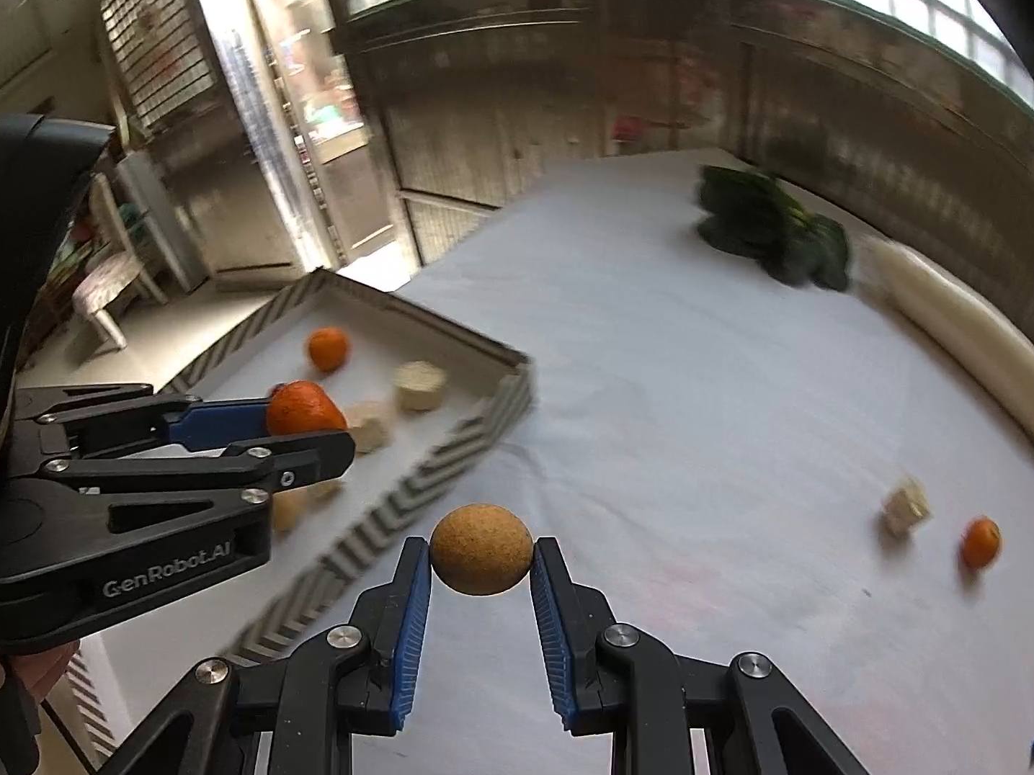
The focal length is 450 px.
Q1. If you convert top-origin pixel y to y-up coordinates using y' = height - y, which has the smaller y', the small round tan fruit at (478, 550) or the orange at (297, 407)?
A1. the small round tan fruit

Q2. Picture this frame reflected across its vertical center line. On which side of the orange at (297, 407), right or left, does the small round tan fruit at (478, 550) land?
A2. left

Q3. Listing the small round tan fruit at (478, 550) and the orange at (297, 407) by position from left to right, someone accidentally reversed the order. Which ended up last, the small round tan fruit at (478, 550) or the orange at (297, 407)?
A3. the orange

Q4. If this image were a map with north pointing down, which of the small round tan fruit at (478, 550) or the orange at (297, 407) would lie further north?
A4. the small round tan fruit

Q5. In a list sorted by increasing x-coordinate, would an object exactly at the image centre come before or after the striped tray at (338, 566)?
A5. after

